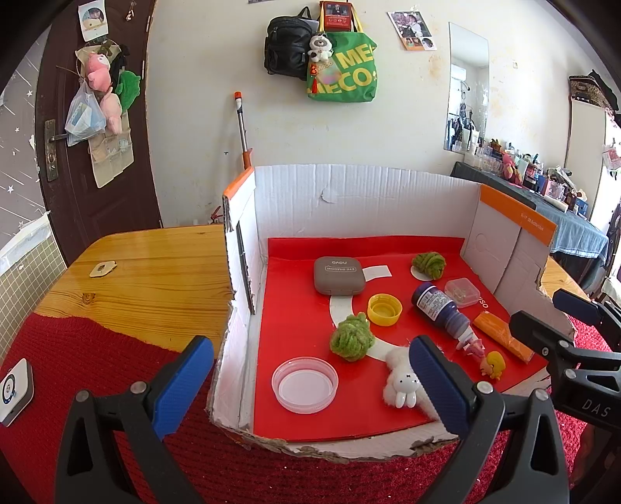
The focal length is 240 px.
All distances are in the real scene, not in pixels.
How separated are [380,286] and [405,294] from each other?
0.027 metres

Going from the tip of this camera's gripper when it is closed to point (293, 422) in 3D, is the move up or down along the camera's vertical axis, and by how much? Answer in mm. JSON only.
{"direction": "down", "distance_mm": 57}

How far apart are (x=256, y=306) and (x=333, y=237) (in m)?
0.117

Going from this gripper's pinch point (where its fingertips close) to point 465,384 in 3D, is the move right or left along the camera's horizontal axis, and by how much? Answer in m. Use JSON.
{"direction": "right", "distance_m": 0.054}

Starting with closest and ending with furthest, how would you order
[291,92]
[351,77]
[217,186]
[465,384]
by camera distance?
1. [465,384]
2. [351,77]
3. [291,92]
4. [217,186]

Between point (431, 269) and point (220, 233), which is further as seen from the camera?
point (220, 233)

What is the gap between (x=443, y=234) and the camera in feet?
0.894

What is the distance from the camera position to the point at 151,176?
3.879 ft

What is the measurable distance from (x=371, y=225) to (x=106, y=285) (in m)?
0.358

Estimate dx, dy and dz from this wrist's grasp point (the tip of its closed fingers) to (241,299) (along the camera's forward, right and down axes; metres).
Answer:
(0.043, -0.053, -0.012)

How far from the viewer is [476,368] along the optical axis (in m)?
0.145

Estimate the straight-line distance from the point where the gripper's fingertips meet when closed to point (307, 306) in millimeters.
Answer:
85

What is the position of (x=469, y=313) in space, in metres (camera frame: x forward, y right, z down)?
(0.201, 0.161, 0.045)

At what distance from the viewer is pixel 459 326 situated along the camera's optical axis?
16.5 cm

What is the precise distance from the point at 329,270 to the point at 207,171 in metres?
1.287

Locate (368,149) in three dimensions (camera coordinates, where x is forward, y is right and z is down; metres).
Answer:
(1.137, 0.305, -0.641)

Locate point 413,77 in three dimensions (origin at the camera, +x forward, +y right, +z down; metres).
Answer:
(0.859, 0.536, -1.010)

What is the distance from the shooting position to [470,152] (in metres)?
1.043

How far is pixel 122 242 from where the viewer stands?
33.2 cm

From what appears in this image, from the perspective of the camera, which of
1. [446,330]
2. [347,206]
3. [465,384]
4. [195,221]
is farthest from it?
[195,221]

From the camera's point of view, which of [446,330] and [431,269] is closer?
[446,330]

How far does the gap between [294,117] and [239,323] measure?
3.950ft

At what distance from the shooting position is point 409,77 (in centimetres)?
86.4

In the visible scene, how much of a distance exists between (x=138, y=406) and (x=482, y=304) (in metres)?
0.288

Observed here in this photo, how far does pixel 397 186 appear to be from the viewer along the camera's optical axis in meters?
0.243

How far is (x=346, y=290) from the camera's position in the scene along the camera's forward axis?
220 millimetres

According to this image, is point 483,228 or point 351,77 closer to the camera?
point 483,228
